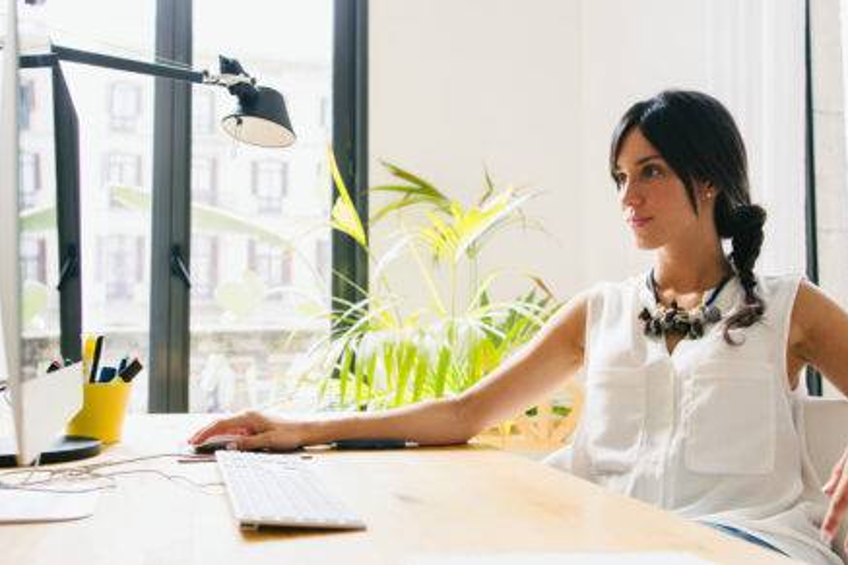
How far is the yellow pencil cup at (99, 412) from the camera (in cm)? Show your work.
Opposite edges: (121, 379), (103, 445)
Actual span across the line of sight ≈ 11.6 cm
Span in pixels = √((121 - 103)² + (445 - 379)²) = 68 px
Focal length ≈ 840 px
Distance from the camera = focal length · actual span / span in pixels = 840 · 11.6 / 68 = 143.3 cm
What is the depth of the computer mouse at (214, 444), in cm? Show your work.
Opposite edges: (193, 450), (235, 440)
Actual span across the line of sight ≈ 6.7 cm
Span in pixels = √((235 - 193)² + (450 - 440)²) = 43 px
Distance from the camera = focal length · actual span / span in pixels = 840 · 6.7 / 43 = 130.9 cm
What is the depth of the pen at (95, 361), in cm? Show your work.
Opposite edges: (100, 334), (92, 382)
Actual span across the line of sight ≈ 8.7 cm
Span in pixels = √((100 - 92)² + (382 - 334)²) = 49 px
Distance from the camera = focal length · actual span / span in pixels = 840 · 8.7 / 49 = 149.1 cm
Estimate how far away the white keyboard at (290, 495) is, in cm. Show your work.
Opposite edges: (214, 454), (365, 526)
Actual span across the line of sight ≈ 18.7 cm
Span in pixels = √((365 - 214)² + (526 - 454)²) = 167 px
Distance from the camera = focal length · actual span / span in pixels = 840 · 18.7 / 167 = 94.1 cm
